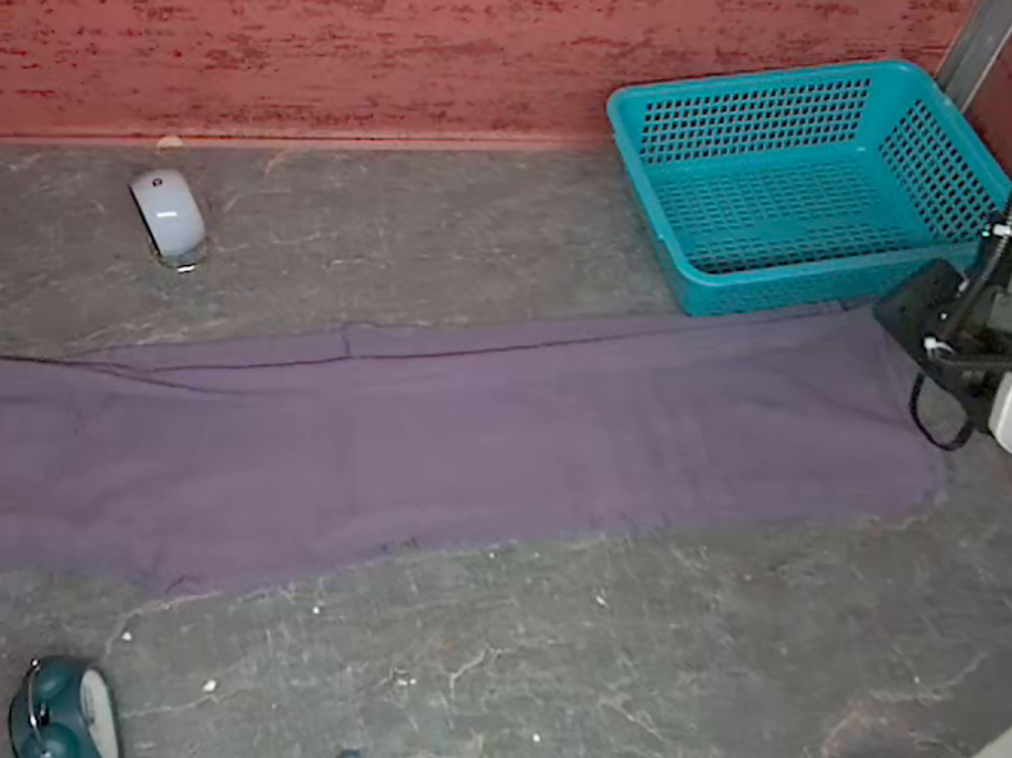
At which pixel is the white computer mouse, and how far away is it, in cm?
(163, 197), 108.0 cm
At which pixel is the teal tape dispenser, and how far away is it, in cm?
(67, 738), 76.4 cm
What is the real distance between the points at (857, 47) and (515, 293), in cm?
45.9
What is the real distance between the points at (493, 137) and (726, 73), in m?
0.260
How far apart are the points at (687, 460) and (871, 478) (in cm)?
15.7
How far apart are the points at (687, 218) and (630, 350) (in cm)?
19.0
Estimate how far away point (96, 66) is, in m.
1.197
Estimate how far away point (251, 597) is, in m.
0.910
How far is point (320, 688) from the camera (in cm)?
86.5
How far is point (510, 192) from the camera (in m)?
1.210
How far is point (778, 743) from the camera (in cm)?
84.3
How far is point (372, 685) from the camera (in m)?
0.866
